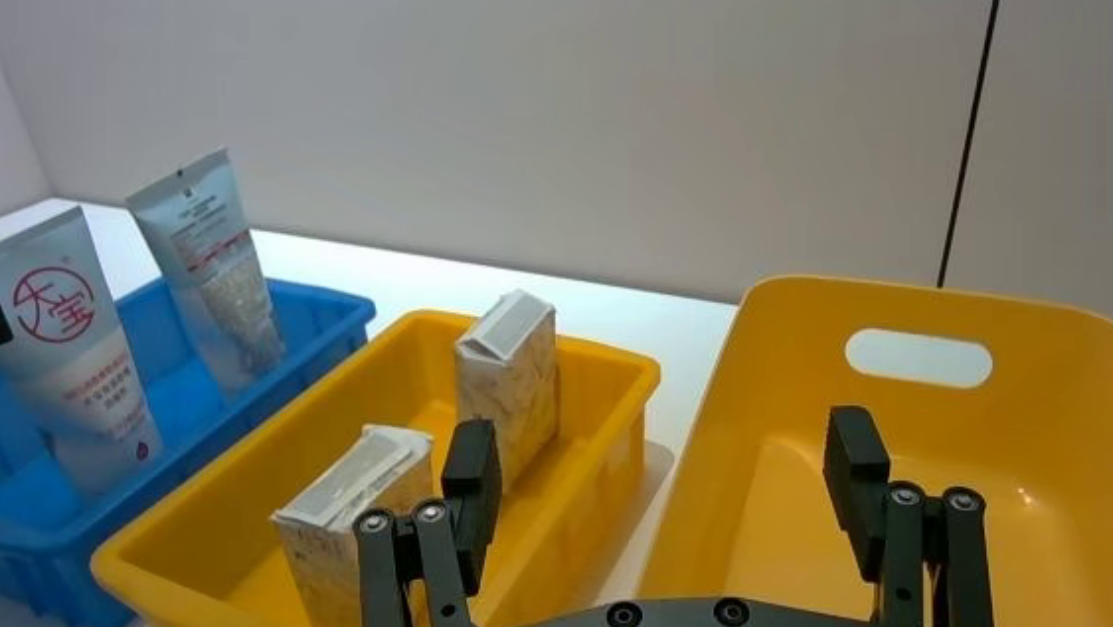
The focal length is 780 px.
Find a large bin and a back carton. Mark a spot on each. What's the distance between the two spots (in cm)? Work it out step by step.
Large bin: pixel (1027, 479), depth ≈ 45.4 cm
Back carton: pixel (505, 374), depth ≈ 40.5 cm
Offset in the image plane ≈ 30.5 cm
Depth offset = 45.4 − 40.5 = 4.9 cm
Total distance = √(offset in the image plane² + depth offset²) = √(30.5² + 4.9²) = 30.9 cm
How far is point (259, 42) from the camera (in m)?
0.687
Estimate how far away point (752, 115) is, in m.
0.582
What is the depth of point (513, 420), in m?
0.429
